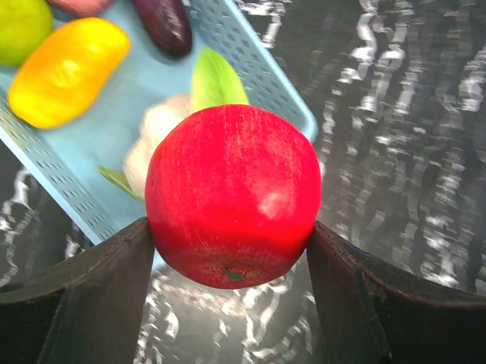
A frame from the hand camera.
Question: camera to the blue basket distance pls
Answer: About 31.7 centimetres

Question: For this image, determine the depth of the apple at (233, 189).
Answer: About 11.2 centimetres

Question: Along the viewing direction, how far away is the pear at (5, 26)?
Answer: About 26.4 centimetres

Question: Tell me how wide the apple at (233, 189) is.
Answer: About 6.8 centimetres

